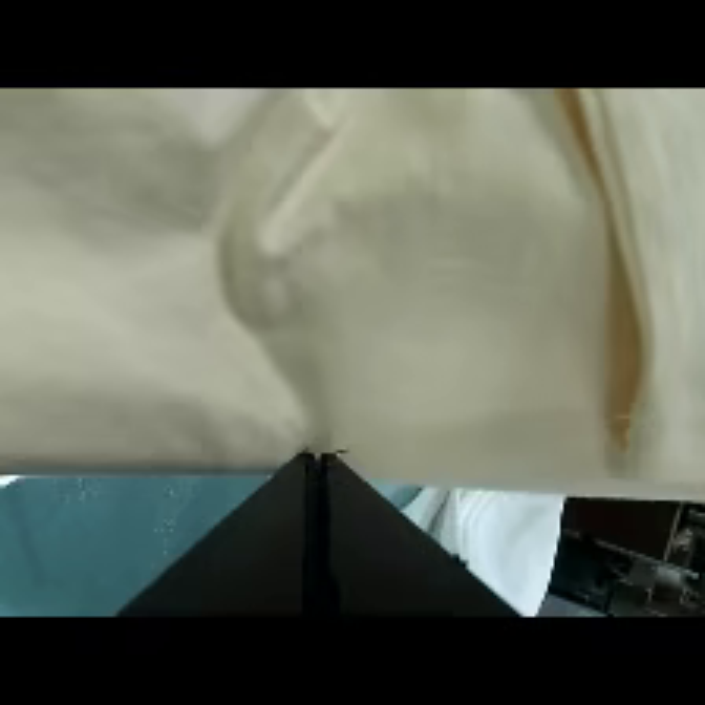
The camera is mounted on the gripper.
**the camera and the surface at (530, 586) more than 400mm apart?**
yes

